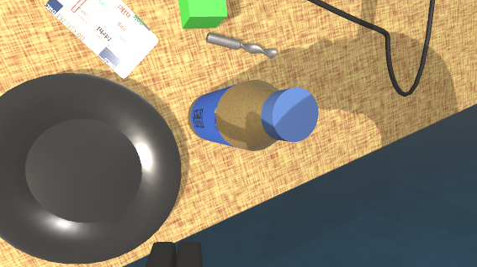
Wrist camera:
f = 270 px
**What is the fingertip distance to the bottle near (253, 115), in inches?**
4.2 in.

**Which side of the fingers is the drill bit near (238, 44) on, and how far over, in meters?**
Right 0.041 m.

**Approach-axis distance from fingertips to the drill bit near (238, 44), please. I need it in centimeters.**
25.4 cm.

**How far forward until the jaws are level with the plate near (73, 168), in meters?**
0.166 m.

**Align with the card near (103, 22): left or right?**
Left.

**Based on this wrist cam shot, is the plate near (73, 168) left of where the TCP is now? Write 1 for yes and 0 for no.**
1

